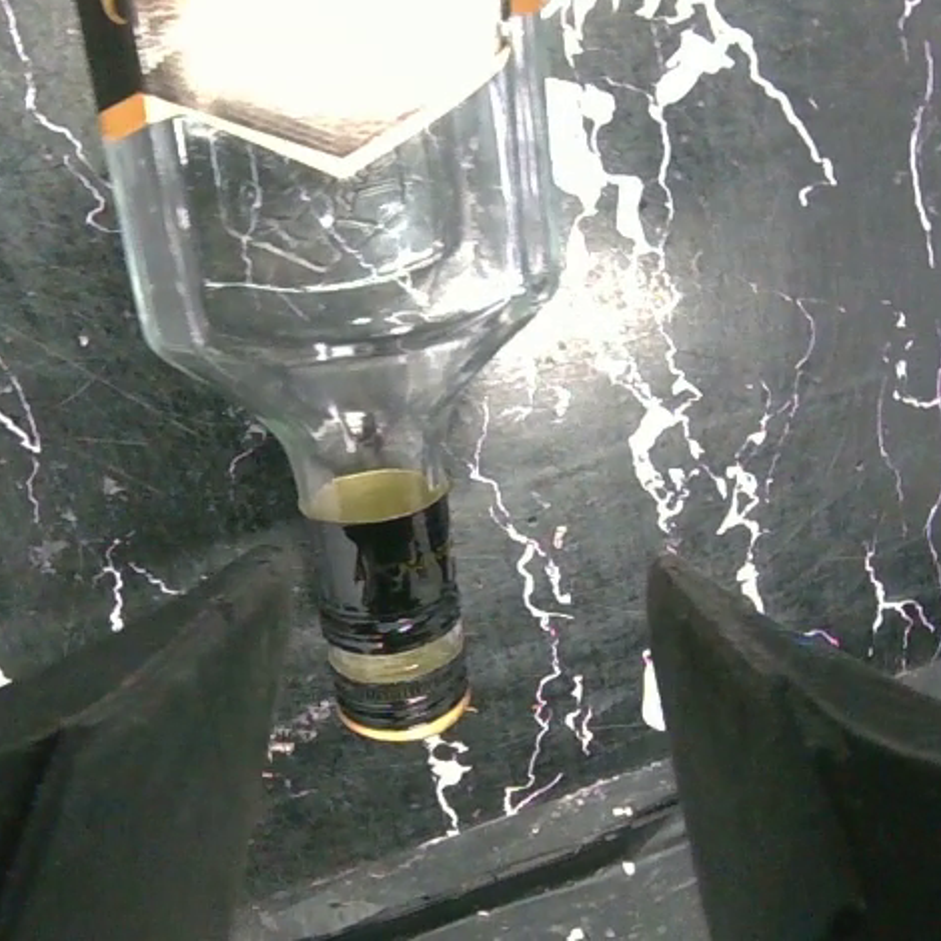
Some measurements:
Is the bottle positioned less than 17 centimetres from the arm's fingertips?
yes

